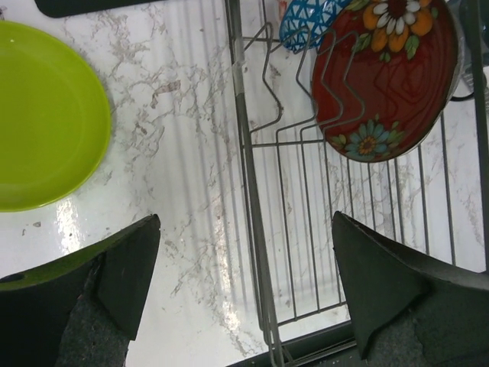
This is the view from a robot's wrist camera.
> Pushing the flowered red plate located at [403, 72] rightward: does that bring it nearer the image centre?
no
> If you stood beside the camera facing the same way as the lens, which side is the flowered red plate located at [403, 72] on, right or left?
right
